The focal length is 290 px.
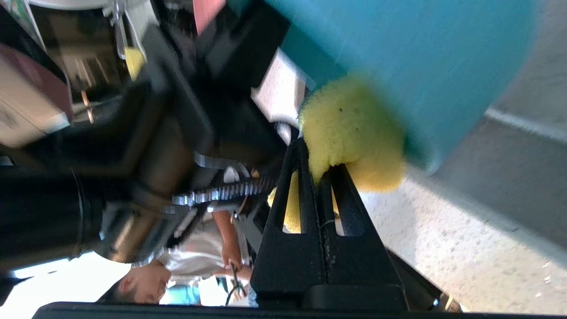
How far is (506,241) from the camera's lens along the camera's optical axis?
0.753ft

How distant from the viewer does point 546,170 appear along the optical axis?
0.908ft

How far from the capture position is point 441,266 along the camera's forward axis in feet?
0.94

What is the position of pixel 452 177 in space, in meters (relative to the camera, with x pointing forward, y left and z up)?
(0.265, -0.158, -0.017)

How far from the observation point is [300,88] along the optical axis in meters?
0.40

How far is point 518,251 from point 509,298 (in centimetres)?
4.8

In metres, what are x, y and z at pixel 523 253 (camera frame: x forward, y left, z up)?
(0.222, -0.189, -0.073)

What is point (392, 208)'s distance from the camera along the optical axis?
0.32m

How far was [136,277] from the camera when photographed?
1070mm

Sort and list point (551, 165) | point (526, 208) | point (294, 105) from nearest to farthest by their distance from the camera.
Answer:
1. point (526, 208)
2. point (551, 165)
3. point (294, 105)

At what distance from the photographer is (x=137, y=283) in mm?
1060

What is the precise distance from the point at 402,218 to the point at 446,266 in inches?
2.36

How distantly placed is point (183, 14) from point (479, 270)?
777 mm

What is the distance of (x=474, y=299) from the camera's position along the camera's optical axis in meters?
0.27

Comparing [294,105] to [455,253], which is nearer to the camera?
[455,253]

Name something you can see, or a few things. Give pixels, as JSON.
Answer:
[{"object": "sponge", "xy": [351, 128]}, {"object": "bowl", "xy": [399, 48]}]

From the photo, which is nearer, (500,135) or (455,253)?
(455,253)

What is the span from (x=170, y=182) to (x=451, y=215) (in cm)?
24.3
